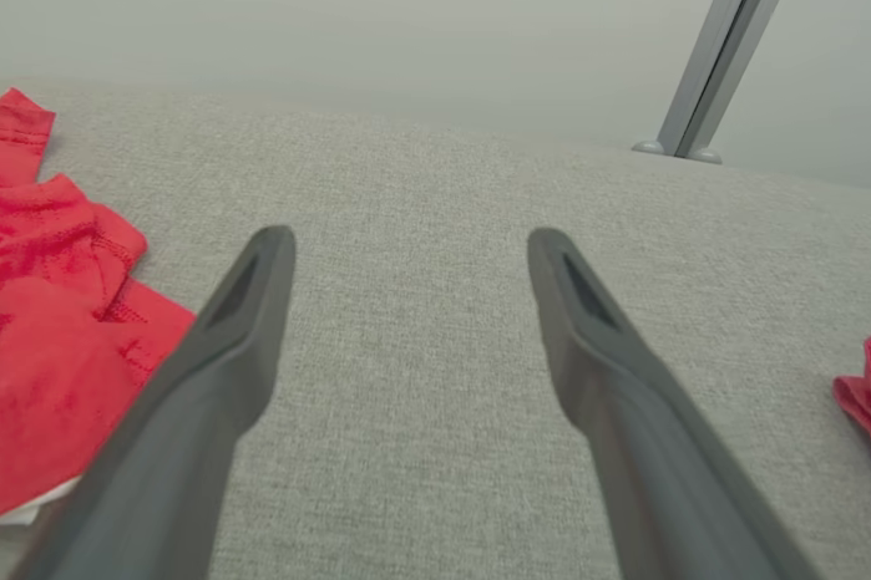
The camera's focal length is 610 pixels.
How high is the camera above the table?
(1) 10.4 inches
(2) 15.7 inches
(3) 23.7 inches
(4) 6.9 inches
(4) 6.9 inches

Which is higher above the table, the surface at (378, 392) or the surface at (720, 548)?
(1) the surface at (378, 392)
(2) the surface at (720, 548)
(2) the surface at (720, 548)

